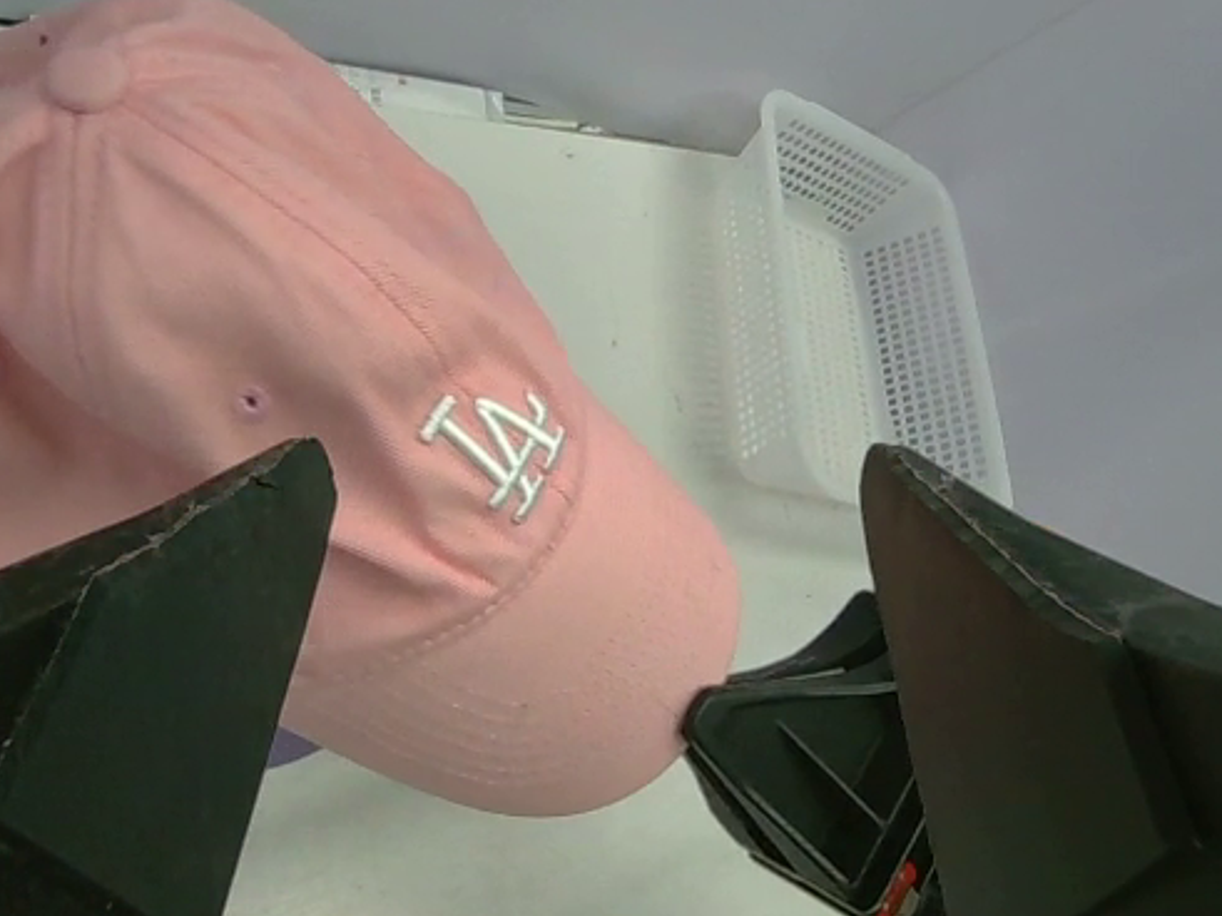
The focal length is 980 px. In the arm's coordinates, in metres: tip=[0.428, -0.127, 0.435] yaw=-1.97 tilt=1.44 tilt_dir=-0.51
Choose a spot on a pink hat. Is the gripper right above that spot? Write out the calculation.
Pink hat: pixel (153, 257)
Spot straight below the gripper: (27, 748)
Offset right in the picture ~ -0.056 m (as if seen from straight overhead; perspective puts the point's pixel right of the landing spot)
Offset up in the picture ~ 0.053 m
Picture right, in the arm's axes = (cos(yaw), sin(yaw)) = (cos(-1.97), sin(-1.97)) = (-0.389, -0.921)
Picture up, in the arm's axes = (-sin(yaw), cos(yaw)) = (0.921, -0.389)
Move = offset right * picture right + offset up * picture up = -0.056 * (-0.389, -0.921) + 0.053 * (0.921, -0.389) = (0.071, 0.031) m
Goal = tip + move = (0.428, -0.127) + (0.071, 0.031) = (0.499, -0.096) m
Distance to move = sqrt(0.071**2 + 0.031**2) = 0.077 m
Lined up (within 0.02 m)? 0.077 >= 0.02, so no
